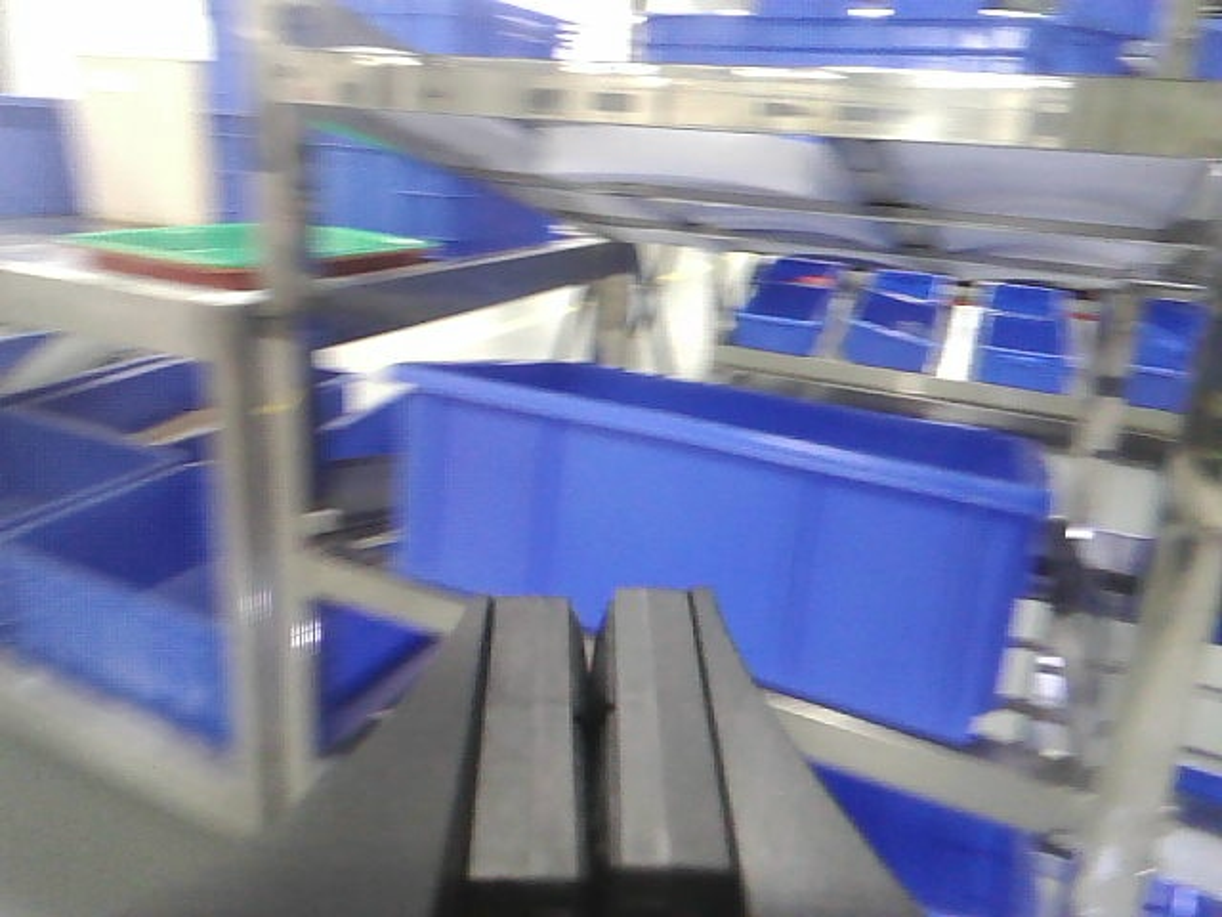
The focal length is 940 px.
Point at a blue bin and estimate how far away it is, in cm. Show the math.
Pixel: (579, 482)
Edges: (409, 427), (1015, 599)
Size in pixels = √((1015 − 409)² + (599 − 427)²) = 630 px
Physical size ≈ 44.1 cm
Distance from the camera = focal length × physical size ÷ size in pixels = 940 × 44.1 ÷ 630 = 65.8 cm
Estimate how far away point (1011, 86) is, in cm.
49.5
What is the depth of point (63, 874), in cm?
130.5
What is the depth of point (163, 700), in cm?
104.3
